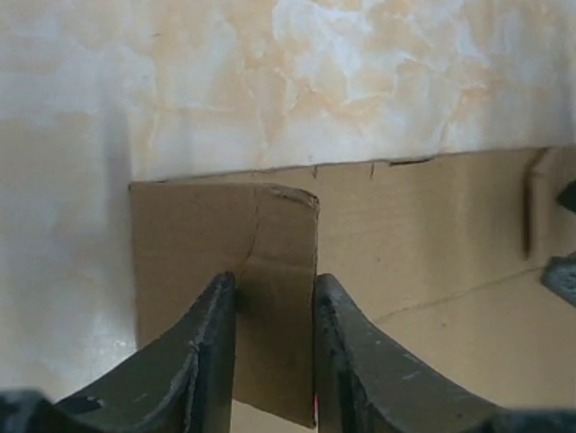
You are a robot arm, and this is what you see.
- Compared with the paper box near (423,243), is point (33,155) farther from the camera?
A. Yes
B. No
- B
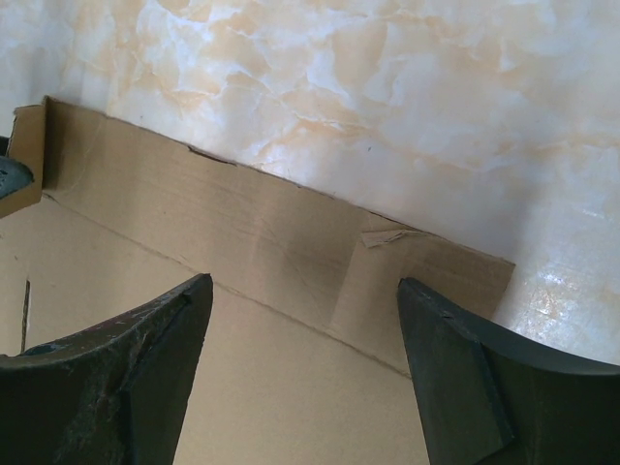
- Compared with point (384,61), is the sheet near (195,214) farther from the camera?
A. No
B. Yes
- B
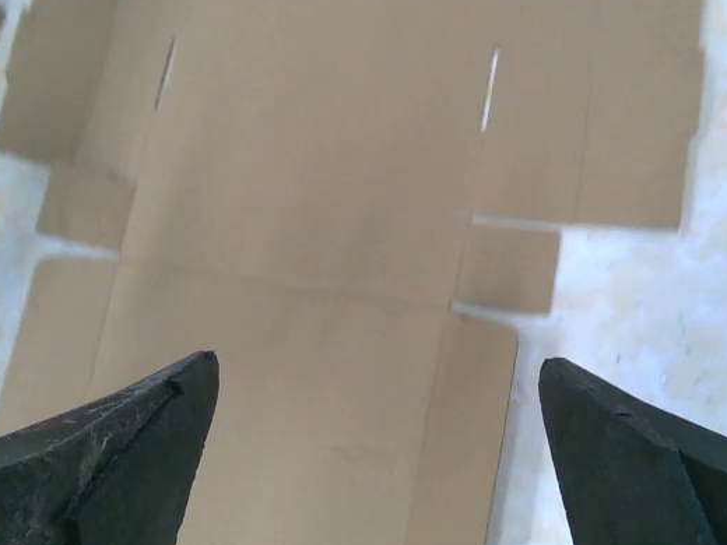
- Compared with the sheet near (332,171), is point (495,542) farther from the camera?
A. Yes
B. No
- B
